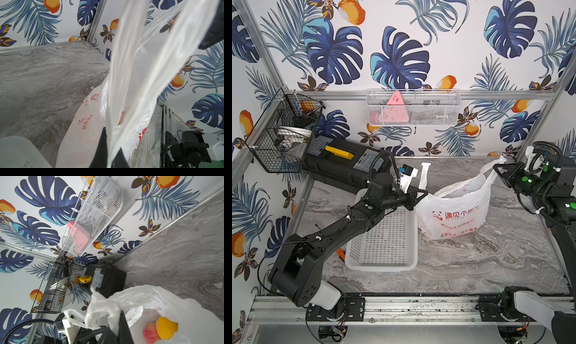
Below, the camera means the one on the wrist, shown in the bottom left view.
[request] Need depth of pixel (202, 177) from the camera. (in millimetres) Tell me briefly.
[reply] The depth is 357 mm.
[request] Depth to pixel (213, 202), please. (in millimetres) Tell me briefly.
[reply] 369 mm or so.
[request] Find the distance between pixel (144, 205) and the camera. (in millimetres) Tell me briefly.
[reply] 464 mm from the camera.
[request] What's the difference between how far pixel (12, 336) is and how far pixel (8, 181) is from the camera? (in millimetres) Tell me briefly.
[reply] The gap is 208 mm.
